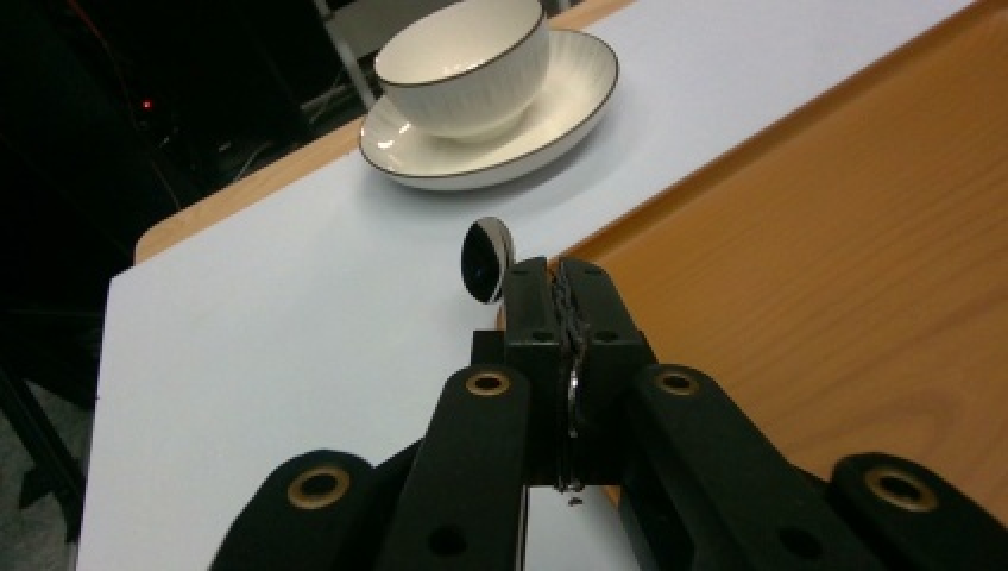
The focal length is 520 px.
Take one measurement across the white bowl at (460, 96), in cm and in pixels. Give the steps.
Real span ≈ 11.1 cm
Opposite edges: (376, 70), (545, 70)
Span in pixels = 545 − 376 = 169 px
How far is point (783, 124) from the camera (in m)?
0.28
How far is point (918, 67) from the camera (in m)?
0.29
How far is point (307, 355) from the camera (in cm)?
27.8
